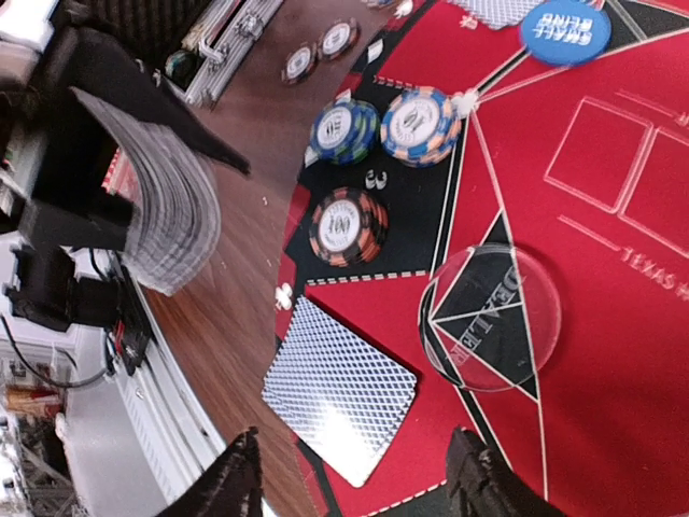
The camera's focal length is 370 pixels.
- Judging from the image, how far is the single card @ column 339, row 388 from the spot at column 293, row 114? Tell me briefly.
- Approximately 198 millimeters.
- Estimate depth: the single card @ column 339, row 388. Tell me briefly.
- The depth is 178 millimeters.
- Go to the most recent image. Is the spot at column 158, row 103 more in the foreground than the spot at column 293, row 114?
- Yes
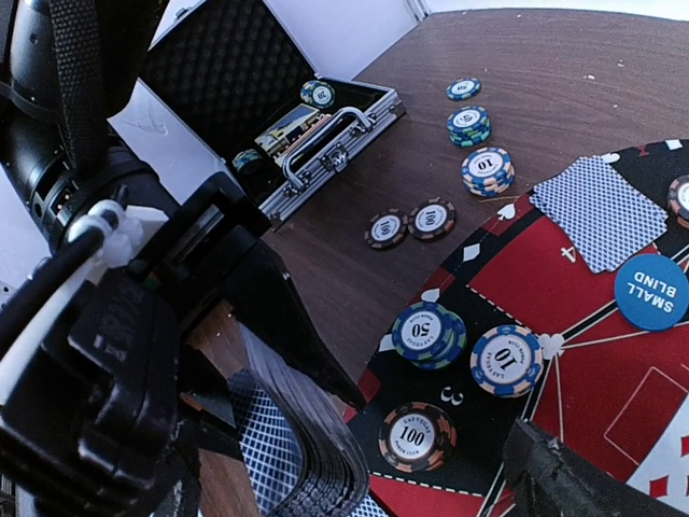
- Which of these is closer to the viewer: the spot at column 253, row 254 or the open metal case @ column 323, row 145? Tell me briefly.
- The spot at column 253, row 254 sits closer.
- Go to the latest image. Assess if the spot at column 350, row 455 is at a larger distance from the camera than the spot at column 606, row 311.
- No
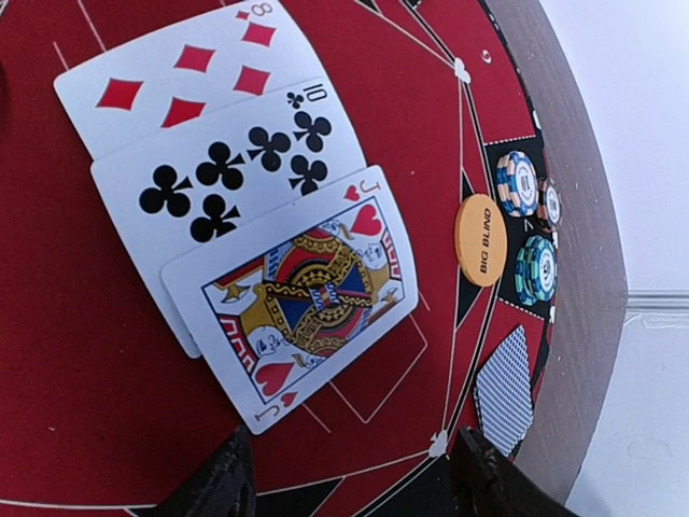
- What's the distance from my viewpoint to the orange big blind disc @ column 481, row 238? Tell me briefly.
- About 180 millimeters from the camera.
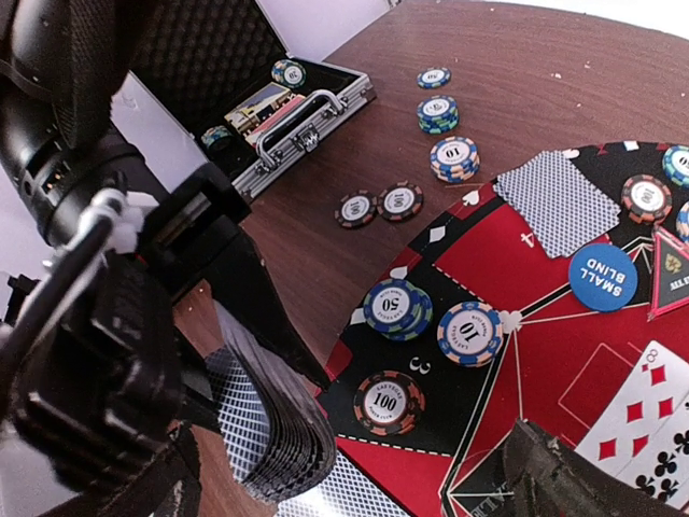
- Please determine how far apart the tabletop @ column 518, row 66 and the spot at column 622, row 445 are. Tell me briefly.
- Around 372 millimeters, point to point.
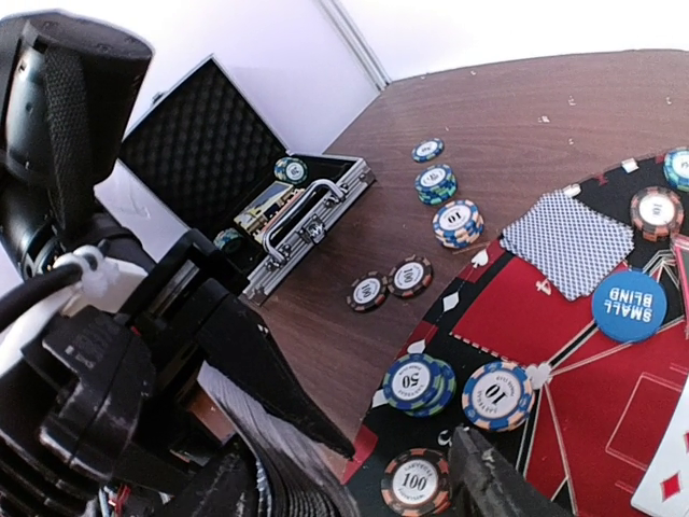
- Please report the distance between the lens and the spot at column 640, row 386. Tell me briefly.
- 142 millimeters or so.
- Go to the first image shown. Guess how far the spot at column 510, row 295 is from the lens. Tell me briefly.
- It's about 138 millimeters away.
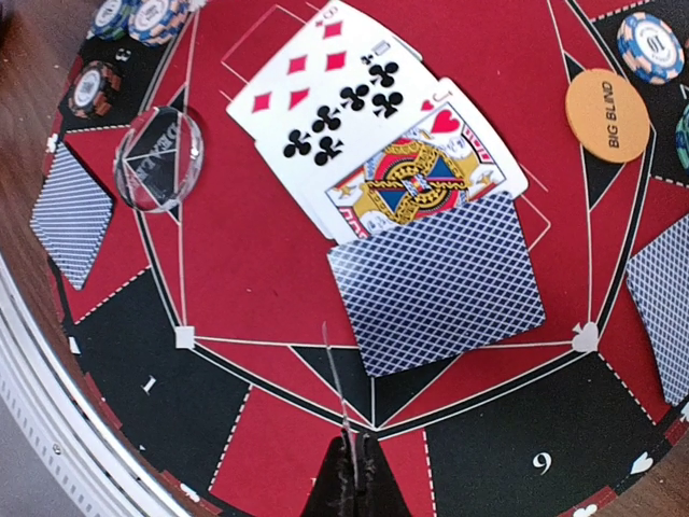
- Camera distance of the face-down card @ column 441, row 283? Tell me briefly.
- 154 millimeters or so.
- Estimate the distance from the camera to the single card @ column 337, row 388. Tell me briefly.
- Its depth is about 156 millimeters.
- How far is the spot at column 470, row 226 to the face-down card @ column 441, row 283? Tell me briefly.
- Estimated: 28 millimeters.
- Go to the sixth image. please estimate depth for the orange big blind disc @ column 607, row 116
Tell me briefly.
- Maybe 136 millimeters.
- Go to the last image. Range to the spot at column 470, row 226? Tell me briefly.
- Estimated at 151 millimeters.
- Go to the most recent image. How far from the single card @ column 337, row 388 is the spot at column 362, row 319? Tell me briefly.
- Best guess: 33 millimeters.
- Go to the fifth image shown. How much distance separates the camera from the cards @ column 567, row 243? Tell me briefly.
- It's roughly 225 millimeters from the lens.
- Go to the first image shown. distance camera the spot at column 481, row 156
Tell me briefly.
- About 161 millimeters.
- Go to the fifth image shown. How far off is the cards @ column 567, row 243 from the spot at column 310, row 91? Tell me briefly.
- approx 539 millimeters
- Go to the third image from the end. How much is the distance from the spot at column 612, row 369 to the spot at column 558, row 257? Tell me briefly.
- I get 83 millimeters.
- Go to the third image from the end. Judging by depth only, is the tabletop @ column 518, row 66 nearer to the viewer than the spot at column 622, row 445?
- No
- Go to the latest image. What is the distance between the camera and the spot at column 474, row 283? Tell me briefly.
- That's 152 millimeters.
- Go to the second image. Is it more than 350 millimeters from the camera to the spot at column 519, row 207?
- No
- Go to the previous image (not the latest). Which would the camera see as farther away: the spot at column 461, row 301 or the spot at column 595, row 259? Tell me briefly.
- The farther one is the spot at column 461, row 301.
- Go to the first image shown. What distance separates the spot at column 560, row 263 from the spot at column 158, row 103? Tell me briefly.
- Roughly 166 millimeters in a straight line.
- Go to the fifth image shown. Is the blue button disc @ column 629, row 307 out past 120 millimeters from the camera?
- Yes
